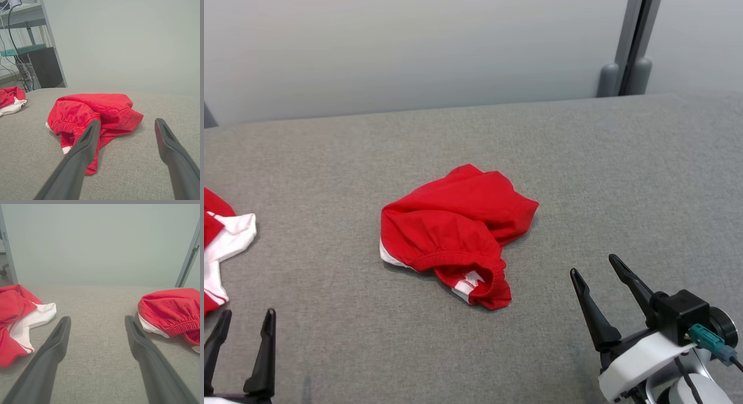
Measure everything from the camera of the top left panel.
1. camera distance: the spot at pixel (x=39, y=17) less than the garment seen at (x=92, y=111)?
No.
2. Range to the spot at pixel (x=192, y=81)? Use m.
~0.609 meters.
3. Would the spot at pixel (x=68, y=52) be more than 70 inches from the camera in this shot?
No.
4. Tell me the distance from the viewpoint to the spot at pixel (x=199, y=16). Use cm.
~50.6 centimeters.
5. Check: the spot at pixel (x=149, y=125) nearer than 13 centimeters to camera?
No.
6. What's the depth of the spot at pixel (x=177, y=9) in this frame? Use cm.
~53.4 centimeters.
